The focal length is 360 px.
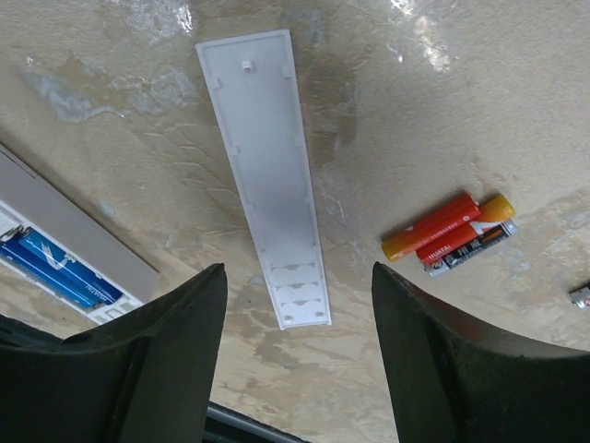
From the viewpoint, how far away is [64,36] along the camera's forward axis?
110 millimetres

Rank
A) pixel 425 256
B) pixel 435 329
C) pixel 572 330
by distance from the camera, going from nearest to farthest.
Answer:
pixel 435 329 → pixel 425 256 → pixel 572 330

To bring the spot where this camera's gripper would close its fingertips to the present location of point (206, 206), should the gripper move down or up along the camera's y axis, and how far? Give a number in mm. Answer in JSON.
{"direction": "up", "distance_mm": 27}

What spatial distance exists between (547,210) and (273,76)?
0.13 m

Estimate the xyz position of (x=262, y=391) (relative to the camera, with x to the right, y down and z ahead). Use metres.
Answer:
(-0.029, 0.119, 0.262)

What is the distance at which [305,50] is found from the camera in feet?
0.37

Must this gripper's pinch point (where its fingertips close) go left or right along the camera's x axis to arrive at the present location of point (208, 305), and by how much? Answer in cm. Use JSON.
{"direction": "left", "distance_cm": 2.8}

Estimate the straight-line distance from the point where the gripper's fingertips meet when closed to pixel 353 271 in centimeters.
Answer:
4.1

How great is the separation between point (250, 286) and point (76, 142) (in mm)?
100

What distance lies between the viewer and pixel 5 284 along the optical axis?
181mm

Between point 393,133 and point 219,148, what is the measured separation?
2.53 inches

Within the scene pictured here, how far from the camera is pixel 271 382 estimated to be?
0.25m

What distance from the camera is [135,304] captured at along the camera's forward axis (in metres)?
0.16

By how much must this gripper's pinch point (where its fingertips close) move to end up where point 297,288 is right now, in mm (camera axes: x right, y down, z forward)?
(-1, 13, 37)

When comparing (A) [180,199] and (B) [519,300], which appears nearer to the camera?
(A) [180,199]

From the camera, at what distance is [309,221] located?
15.9 centimetres

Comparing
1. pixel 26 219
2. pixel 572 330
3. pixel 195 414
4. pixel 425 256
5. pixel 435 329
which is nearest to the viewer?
pixel 435 329

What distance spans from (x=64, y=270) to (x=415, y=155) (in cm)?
14.5

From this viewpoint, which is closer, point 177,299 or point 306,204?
point 177,299

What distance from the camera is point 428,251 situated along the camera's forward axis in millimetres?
160

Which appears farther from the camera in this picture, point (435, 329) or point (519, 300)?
point (519, 300)

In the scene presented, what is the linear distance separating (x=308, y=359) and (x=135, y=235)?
0.440 ft

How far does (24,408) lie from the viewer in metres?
0.04

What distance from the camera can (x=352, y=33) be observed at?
0.11 m

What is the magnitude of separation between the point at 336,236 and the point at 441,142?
59mm

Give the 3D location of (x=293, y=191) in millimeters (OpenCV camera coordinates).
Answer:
(-4, -15, 149)

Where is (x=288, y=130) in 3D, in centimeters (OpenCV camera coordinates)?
(-0.5, -3.5, 13.1)
